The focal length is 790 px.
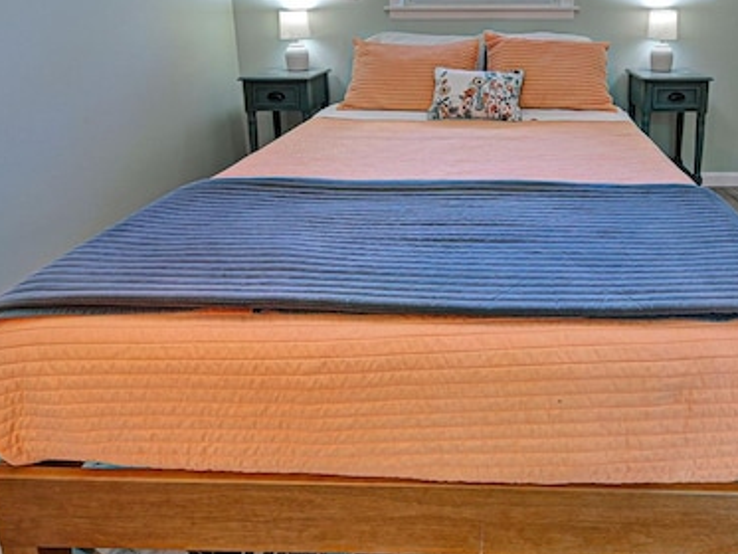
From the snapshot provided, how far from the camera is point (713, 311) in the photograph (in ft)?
4.27

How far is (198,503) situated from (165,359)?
266mm

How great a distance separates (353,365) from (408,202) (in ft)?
2.67

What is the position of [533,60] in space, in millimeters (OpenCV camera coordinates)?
(774, -1018, 3677)

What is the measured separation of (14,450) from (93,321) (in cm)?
27

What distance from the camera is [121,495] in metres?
1.45

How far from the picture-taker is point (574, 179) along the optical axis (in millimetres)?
2356

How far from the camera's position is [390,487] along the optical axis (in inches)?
53.8

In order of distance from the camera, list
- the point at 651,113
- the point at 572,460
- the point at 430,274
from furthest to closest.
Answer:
the point at 651,113 → the point at 430,274 → the point at 572,460

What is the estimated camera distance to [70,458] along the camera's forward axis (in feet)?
4.79

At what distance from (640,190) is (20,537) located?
1.66 meters

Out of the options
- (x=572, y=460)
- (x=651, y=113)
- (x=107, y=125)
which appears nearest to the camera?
(x=572, y=460)

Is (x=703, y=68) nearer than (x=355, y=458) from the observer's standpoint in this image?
No

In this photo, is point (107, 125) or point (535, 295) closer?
point (535, 295)

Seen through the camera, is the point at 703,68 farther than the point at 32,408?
Yes

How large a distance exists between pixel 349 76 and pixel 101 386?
338cm

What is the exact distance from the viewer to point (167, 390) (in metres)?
1.40

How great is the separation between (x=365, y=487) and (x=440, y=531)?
0.51 feet

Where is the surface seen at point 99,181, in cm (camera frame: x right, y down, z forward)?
(-105, -38, 329)

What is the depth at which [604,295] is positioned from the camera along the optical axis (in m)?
1.38

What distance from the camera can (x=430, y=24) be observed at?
4382 millimetres

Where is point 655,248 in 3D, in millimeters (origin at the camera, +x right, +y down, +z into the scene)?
(611, -62, 1630)

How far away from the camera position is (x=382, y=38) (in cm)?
413
